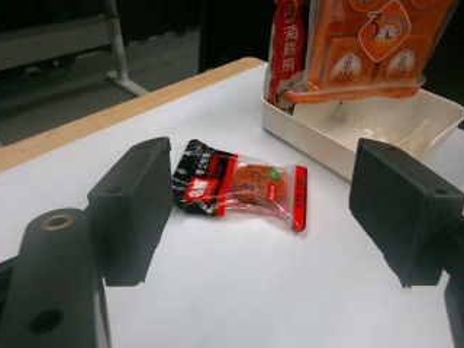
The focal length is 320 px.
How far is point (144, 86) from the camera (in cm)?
191.1
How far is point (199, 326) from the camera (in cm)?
25.4
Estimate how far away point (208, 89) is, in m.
0.564
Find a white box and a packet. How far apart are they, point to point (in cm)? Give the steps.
White box: at (411, 122), depth: about 43.5 cm
Packet: at (224, 181), depth: about 36.1 cm
Offset in the image plane: about 26.7 cm
Depth offset = 43.5 - 36.1 = 7.4 cm
Straight-line distance = sqrt(offset in the image plane^2 + depth offset^2) = sqrt(26.7^2 + 7.4^2) = 27.7 cm
